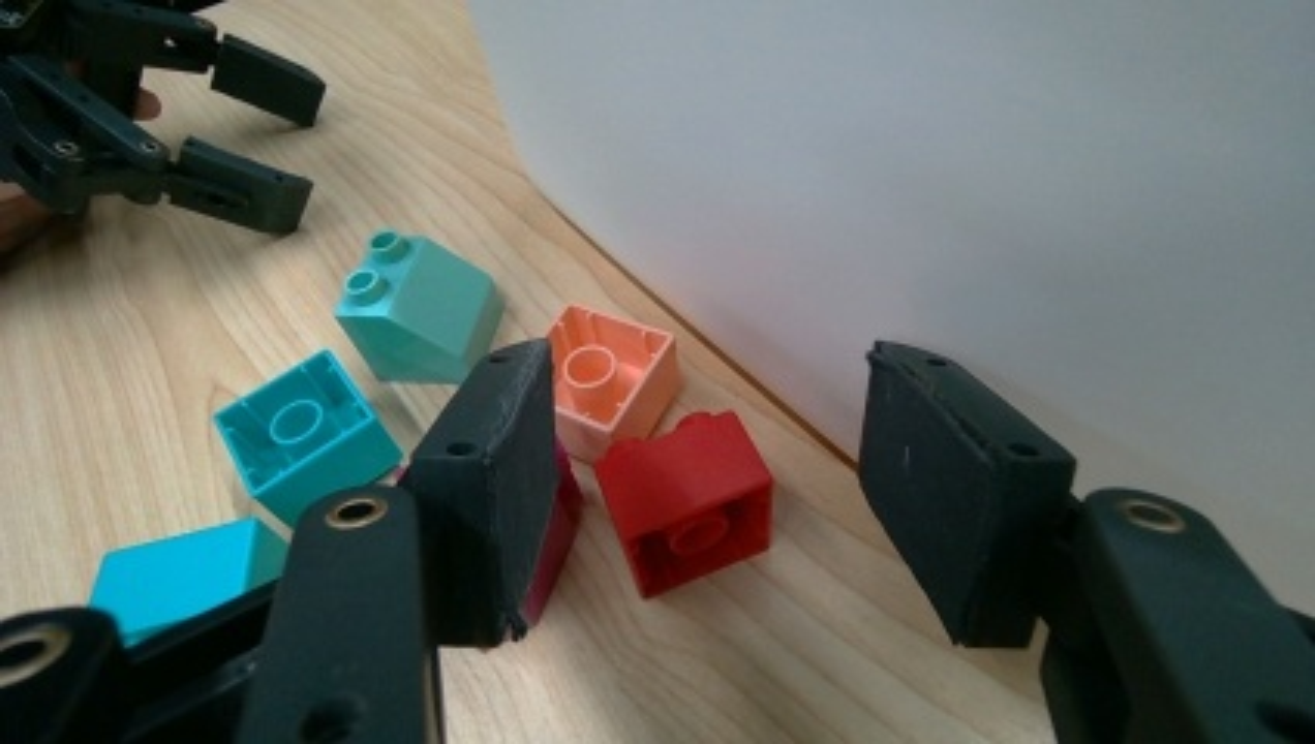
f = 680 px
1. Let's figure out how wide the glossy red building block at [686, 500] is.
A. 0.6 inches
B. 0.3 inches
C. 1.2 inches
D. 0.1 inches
C. 1.2 inches
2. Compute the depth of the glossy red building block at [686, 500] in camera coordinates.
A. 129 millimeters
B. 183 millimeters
A. 129 millimeters
